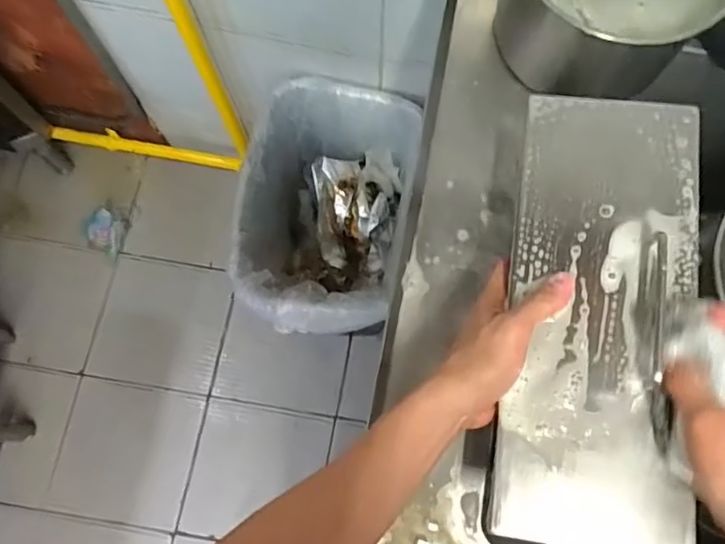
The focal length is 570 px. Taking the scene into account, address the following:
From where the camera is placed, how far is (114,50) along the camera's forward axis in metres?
1.117

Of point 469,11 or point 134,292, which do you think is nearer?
point 469,11

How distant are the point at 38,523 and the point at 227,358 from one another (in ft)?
1.809

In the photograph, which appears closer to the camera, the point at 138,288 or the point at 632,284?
the point at 632,284

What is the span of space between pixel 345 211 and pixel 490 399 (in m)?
0.643

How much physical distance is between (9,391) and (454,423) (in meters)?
1.258

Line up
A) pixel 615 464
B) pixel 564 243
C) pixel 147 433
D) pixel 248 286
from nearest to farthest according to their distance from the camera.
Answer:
pixel 615 464, pixel 564 243, pixel 248 286, pixel 147 433

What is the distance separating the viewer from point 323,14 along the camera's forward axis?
966 millimetres

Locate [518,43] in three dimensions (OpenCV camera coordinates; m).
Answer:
(0.156, -0.225, 0.559)

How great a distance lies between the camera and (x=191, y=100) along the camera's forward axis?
132.6 cm

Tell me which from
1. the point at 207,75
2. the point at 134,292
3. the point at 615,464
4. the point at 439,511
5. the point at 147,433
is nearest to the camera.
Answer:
the point at 615,464

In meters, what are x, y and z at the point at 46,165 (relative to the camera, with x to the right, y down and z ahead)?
(-0.771, -0.259, 1.461)

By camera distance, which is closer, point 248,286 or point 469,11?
point 469,11

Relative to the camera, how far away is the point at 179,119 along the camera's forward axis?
136.7 centimetres

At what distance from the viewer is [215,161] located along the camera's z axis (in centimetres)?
158.1

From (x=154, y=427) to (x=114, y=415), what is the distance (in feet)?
0.321

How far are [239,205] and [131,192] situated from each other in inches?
25.14

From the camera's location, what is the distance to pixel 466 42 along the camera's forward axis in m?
0.585

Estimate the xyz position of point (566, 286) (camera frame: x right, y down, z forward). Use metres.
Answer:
(0.147, 0.011, 0.402)

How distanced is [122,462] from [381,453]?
4.126 feet

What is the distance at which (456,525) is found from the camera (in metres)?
0.470

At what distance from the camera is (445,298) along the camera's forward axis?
52.4 centimetres

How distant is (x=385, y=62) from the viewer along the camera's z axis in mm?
923
